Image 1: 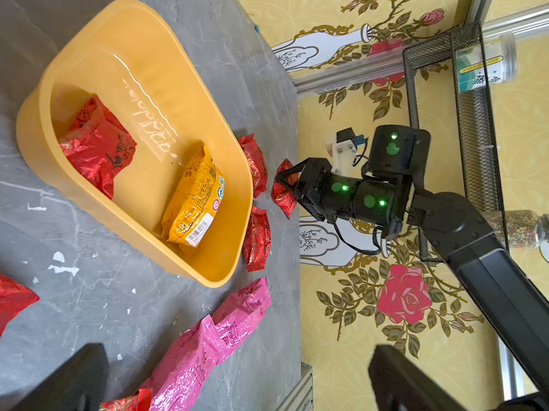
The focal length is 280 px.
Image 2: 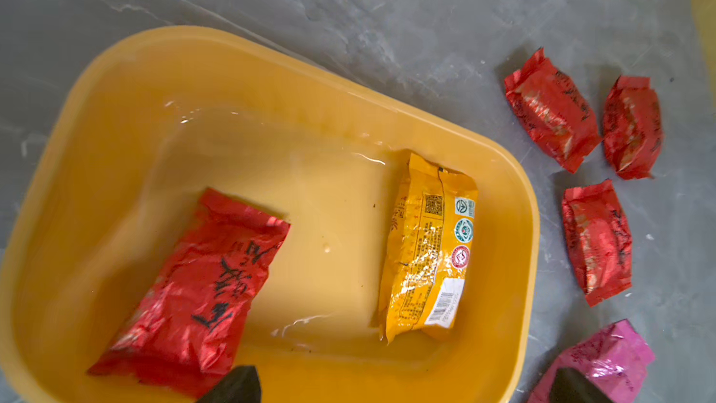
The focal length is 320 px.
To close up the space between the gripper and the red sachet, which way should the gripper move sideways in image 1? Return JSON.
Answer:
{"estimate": "left"}
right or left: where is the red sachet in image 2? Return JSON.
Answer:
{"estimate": "left"}
